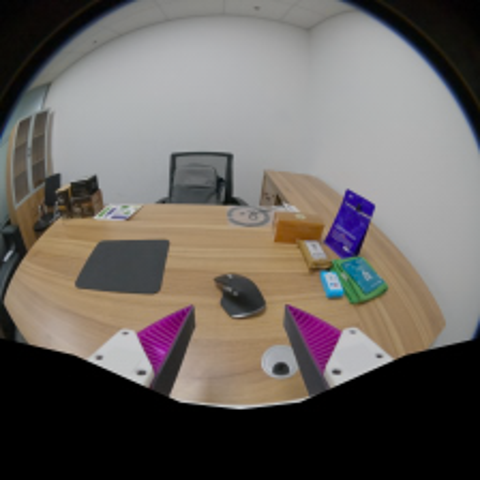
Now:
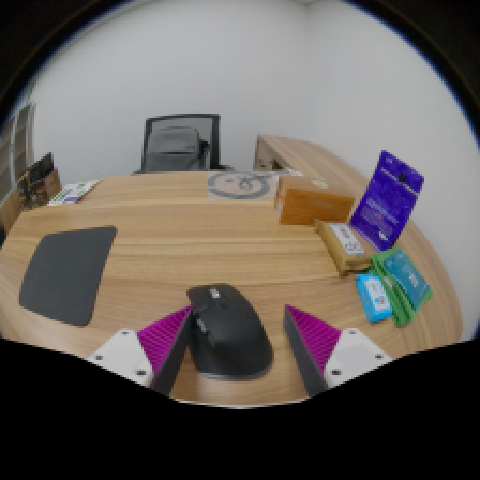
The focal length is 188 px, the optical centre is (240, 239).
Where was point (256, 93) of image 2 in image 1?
[263, 130]
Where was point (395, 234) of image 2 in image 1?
[355, 247]
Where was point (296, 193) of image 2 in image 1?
[285, 223]
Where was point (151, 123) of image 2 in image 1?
[175, 157]
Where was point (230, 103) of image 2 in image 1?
[240, 140]
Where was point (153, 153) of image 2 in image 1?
[178, 185]
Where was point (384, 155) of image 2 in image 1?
[348, 192]
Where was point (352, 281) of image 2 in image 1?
[317, 275]
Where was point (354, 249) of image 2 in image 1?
[319, 256]
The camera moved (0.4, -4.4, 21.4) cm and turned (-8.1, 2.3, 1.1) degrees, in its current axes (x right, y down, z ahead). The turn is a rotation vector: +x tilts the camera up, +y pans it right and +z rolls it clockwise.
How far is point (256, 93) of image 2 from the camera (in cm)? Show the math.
In image 1: (263, 130)
Lens distortion: too large to triangulate
Depth by eye ≈ 120.2 cm
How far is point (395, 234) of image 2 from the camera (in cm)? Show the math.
In image 1: (355, 247)
Lens distortion: too large to triangulate
Depth by eye ≈ 28.7 cm
